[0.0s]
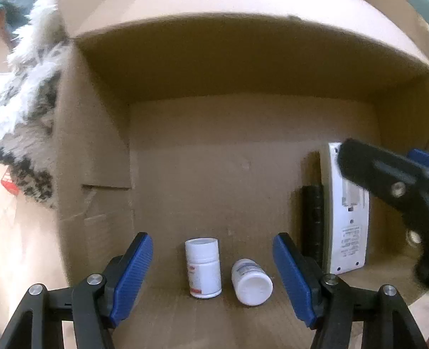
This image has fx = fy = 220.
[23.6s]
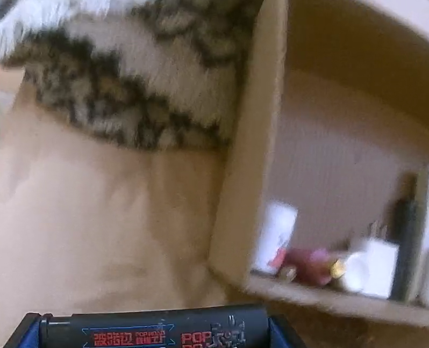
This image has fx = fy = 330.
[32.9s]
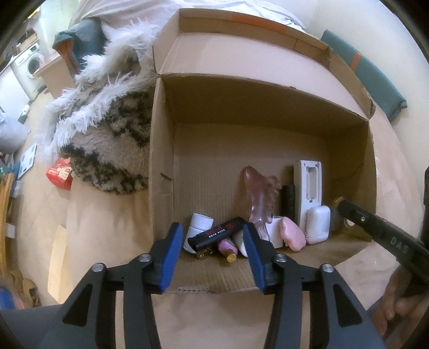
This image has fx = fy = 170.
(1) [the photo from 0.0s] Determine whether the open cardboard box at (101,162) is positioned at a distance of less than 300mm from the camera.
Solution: Yes
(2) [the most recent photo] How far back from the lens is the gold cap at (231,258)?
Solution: It's 154mm away.
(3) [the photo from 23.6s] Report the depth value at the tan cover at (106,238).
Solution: Approximately 212mm.
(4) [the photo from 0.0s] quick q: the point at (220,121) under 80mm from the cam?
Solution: No
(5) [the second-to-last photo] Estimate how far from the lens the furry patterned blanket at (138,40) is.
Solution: 216mm from the camera.
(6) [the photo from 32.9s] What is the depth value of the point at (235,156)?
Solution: It's about 221mm away.
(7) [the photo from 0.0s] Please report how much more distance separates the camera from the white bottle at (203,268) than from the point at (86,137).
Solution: Depth difference is 45mm.
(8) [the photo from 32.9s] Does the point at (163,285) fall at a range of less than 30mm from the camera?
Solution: No
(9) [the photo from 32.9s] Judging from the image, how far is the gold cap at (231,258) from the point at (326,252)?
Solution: About 127mm, straight-line.
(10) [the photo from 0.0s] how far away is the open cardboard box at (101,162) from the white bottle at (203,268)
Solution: 105mm
